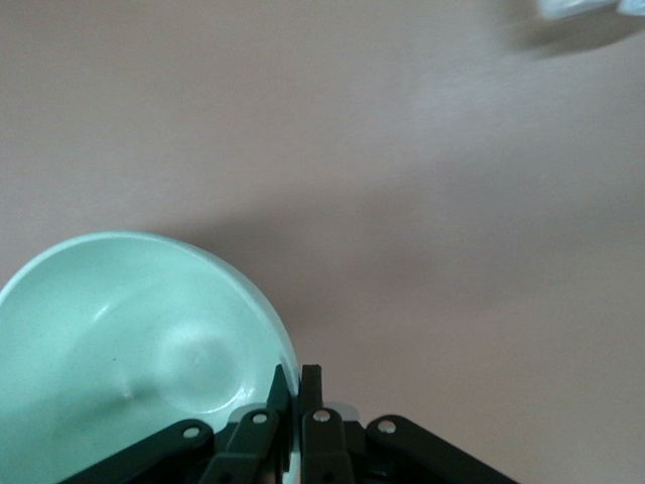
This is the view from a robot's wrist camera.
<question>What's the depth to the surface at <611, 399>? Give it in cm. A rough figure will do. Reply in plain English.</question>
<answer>In camera coordinates, the surface at <611, 399> has a depth of 35 cm.</answer>
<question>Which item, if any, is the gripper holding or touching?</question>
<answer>It is gripping the rim of a pale green bowl.</answer>
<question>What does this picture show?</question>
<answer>A black two-fingered gripper has a pale mint-green bowl by its rim above a plain greyish-beige surface, with part of a whitish object at the top right corner.</answer>
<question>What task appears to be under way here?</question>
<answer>The robot seems to be picking up or moving a bowl.</answer>
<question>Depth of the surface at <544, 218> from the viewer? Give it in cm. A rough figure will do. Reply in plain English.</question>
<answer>The picture puts the surface at <544, 218> at a depth of 33 cm.</answer>
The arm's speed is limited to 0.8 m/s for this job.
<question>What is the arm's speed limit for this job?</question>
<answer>The arm's speed limit is 0.8 m/s.</answer>
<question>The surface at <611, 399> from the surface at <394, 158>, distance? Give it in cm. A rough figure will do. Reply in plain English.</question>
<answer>Going straight from the surface at <611, 399> to the surface at <394, 158> covers 29 cm.</answer>
